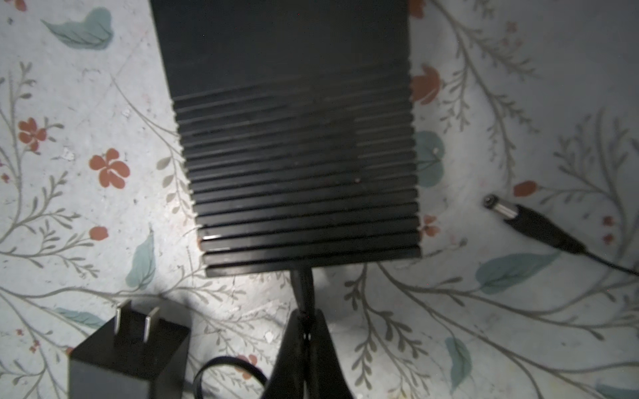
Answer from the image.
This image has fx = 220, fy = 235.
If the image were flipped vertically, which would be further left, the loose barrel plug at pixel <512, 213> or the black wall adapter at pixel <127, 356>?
The black wall adapter
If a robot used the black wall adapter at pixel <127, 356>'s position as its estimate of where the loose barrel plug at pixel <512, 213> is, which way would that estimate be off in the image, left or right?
Left
